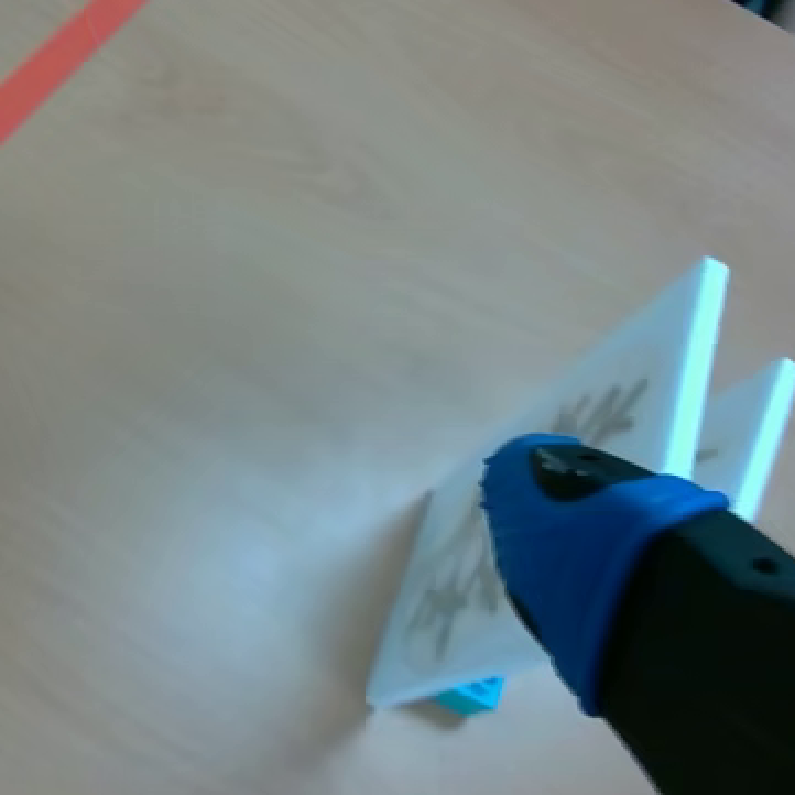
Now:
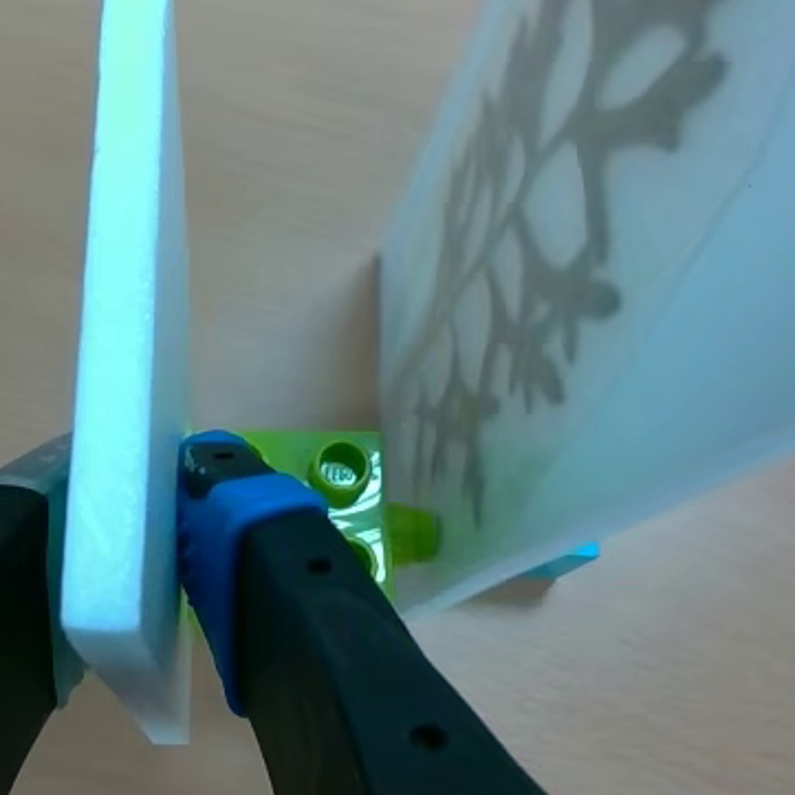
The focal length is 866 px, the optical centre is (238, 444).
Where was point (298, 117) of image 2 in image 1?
[398, 382]
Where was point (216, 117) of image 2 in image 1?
[348, 369]
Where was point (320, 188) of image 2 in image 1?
[402, 432]
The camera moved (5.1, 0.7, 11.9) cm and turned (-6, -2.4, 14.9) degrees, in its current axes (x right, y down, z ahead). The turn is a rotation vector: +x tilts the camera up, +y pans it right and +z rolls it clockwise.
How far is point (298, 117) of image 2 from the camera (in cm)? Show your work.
Same point in image 1: (398, 382)
Lens distortion: small
With the camera's turn undone = (398, 382) rotated by (6, 2.4, -14.9) degrees = (404, 245)
Shift in y = 245 - 117 = 128 px
Pixels from centre = 245 - 444 = -199 px
Depth = (focal length * move down - pixels from centre * move ahead) / shift = (866 * 0.7 - (-199) * 11.9) / 128 = (606.2 - (-2368.1)) / 128 = 2974.3 / 128 = 23.2 cm
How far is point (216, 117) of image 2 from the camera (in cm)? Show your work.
Same point in image 1: (348, 369)
Lens distortion: small
With the camera's turn undone = (348, 369) rotated by (6, 2.4, -14.9) degrees = (351, 245)
Shift in x = 351 - 216 = 135 px
Pixels from centre = 351 - 238 = 113 px
Depth = (focal length * move right - pixels from centre * move ahead) / shift = (866 * 5.1 - 113 * 11.9) / 135 = (4416.6 - 1344.7) / 135 = 3071.9 / 135 = 22.8 cm
